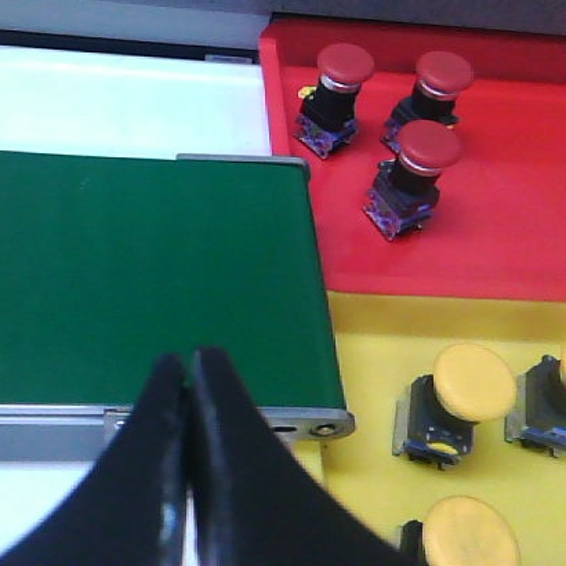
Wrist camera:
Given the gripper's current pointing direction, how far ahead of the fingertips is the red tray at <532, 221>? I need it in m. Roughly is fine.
The red tray at <532, 221> is 0.35m ahead.

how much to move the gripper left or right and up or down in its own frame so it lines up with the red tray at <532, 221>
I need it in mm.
Move 233mm right and 97mm down.

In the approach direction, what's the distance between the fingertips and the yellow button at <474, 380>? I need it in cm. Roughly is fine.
About 17cm along the axis.

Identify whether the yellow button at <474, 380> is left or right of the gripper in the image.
I'm going with right.

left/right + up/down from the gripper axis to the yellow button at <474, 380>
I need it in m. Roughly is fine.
Go 0.13m right and 0.11m down.

